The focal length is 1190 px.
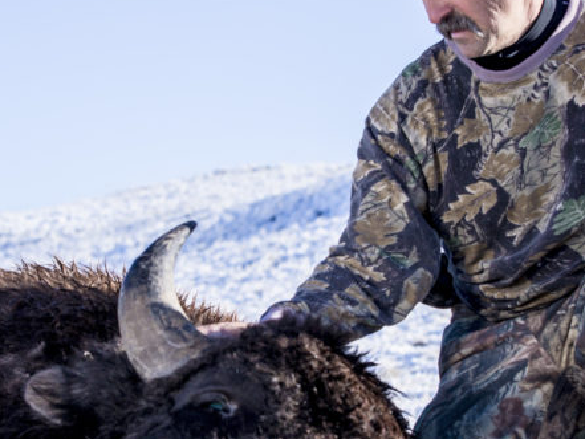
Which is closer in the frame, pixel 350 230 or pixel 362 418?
pixel 362 418

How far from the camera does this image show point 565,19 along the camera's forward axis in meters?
4.62

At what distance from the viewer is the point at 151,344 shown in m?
3.70

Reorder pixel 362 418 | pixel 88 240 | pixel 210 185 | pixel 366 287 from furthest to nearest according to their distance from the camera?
1. pixel 210 185
2. pixel 88 240
3. pixel 366 287
4. pixel 362 418

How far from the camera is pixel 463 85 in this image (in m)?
4.72

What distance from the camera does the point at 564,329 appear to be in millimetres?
4316

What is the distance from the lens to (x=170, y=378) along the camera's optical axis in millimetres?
3744

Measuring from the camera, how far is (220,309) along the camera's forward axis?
4.80m

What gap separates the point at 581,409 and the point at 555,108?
1.14 meters

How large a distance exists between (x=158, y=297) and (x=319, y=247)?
17.2 metres

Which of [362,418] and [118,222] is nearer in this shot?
[362,418]

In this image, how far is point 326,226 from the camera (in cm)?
2296

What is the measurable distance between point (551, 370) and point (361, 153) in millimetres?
1169

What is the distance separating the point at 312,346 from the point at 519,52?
1569 millimetres

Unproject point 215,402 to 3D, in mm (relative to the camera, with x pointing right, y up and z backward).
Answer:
(-234, -556, -3596)

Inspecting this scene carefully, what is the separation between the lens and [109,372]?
12.7 ft

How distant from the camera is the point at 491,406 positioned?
14.5 feet

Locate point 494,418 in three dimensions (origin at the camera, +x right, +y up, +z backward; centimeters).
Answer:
(75, -74, -439)

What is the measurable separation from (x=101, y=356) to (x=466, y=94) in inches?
70.4

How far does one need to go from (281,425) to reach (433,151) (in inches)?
65.0

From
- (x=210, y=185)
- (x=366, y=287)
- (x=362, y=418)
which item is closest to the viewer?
(x=362, y=418)

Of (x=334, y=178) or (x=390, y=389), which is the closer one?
(x=390, y=389)

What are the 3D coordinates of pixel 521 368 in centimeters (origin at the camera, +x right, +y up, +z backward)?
(86, -56, -443)
